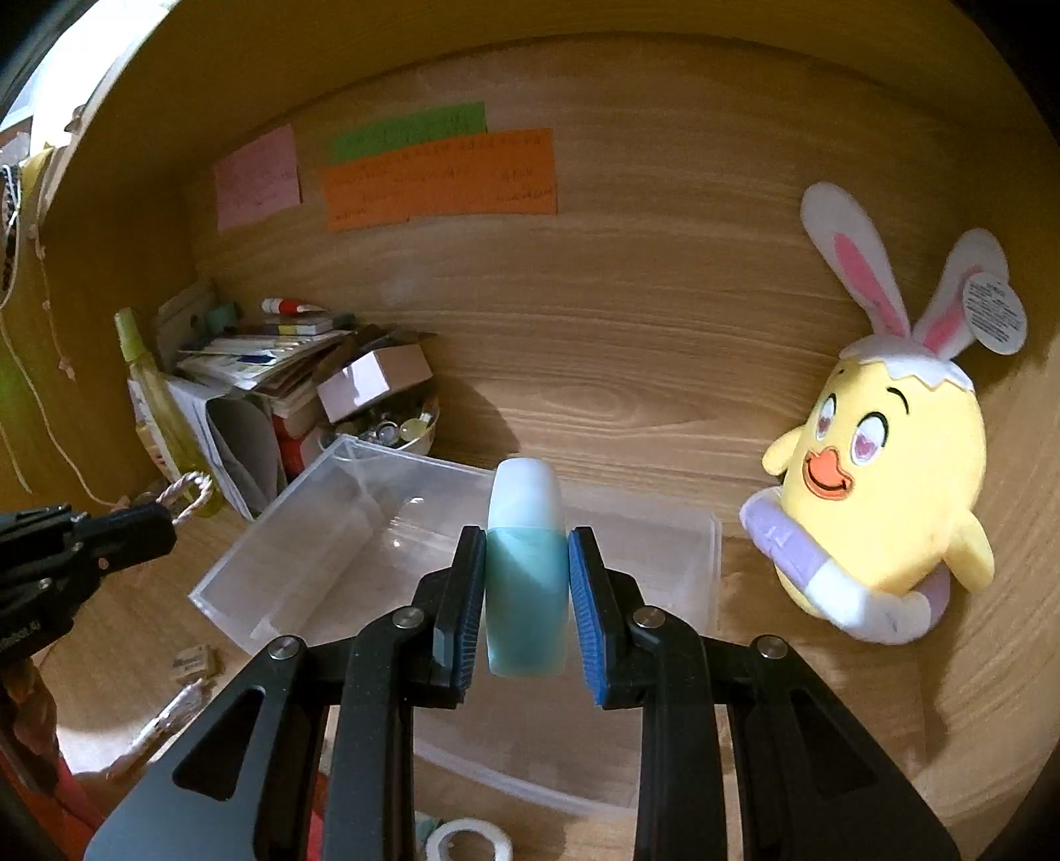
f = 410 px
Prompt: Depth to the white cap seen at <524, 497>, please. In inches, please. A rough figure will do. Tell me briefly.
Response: From where the picture was taken, the white cap seen at <524, 497> is about 5in away.

